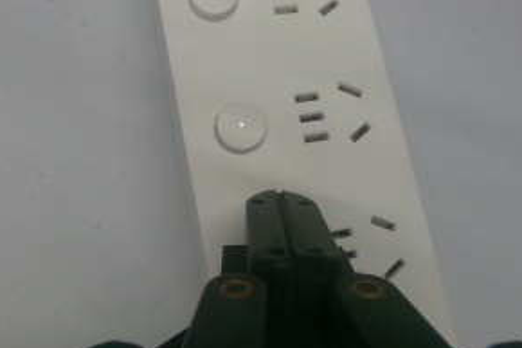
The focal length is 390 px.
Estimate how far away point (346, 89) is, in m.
0.130
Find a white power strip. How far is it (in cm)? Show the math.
Pixel: (288, 123)
Opposite edges: (191, 185), (404, 143)
Apparent size = √((404 - 191)² + (185 - 143)²) = 217 px
True size ≈ 7.0 cm
Depth = focal length × true size / apparent size = 390 × 7.0 / 217 = 12.6 cm
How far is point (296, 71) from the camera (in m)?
0.127
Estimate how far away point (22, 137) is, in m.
0.140
